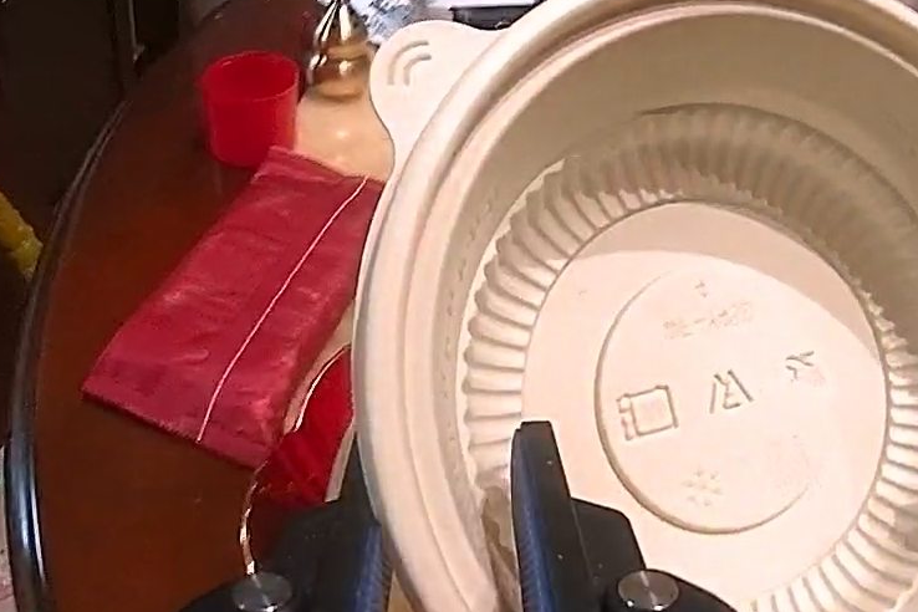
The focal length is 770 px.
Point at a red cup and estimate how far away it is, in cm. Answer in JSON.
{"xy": [248, 108], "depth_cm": 38.5}
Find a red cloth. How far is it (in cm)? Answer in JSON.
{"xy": [236, 312], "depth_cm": 30.7}
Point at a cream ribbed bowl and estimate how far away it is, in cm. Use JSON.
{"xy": [735, 301], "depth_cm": 15.0}
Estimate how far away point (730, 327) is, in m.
0.148
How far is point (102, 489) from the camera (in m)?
0.254
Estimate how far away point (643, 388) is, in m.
0.141
